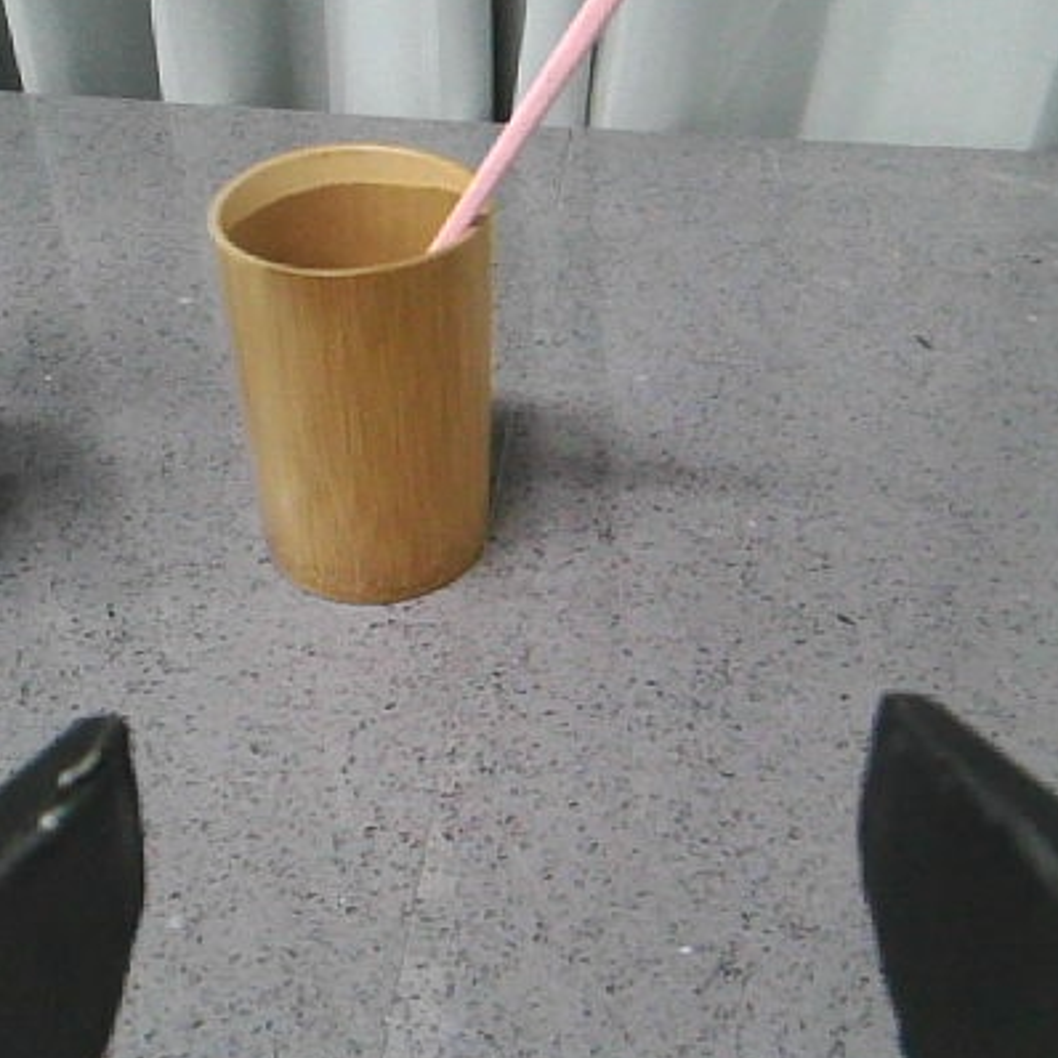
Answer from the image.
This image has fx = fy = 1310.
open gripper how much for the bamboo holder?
7.6 centimeters

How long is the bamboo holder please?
14.5 centimeters

